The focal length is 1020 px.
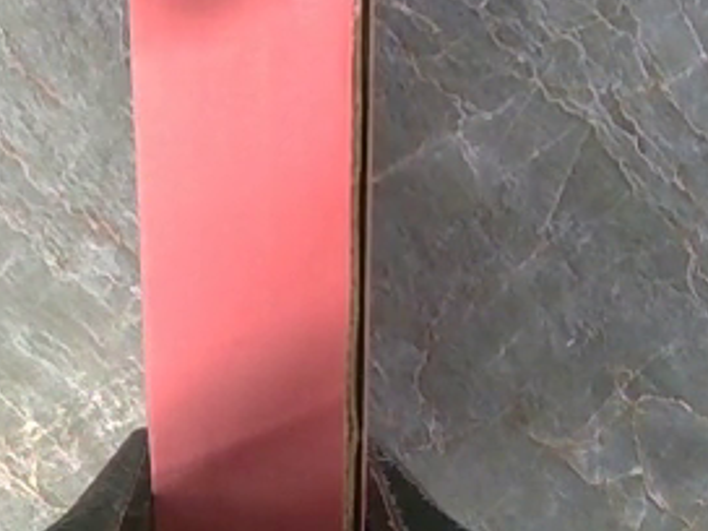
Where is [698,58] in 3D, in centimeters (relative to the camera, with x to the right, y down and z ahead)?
(6.0, -3.6, 18.7)

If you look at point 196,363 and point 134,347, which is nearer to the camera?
point 196,363

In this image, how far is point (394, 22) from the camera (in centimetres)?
18.1

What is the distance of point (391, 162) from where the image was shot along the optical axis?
0.609ft

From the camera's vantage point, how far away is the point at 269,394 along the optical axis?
11.0cm

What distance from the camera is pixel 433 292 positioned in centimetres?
19.1

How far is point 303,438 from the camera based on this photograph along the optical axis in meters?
0.111

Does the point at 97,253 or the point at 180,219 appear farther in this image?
the point at 97,253

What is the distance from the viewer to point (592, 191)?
7.47 inches

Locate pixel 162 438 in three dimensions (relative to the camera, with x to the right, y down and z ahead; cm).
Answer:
(-2.1, 1.9, 11.1)

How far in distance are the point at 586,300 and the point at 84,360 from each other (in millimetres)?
95

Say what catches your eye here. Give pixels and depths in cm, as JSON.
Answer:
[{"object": "pink-red box", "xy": [240, 222], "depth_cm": 10.6}]

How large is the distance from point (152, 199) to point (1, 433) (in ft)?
0.340

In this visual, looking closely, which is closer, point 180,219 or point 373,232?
point 180,219

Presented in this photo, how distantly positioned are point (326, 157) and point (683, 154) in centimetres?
10.5

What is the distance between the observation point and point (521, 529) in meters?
0.201

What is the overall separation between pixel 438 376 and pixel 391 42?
0.062 meters

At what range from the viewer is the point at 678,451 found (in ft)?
0.658
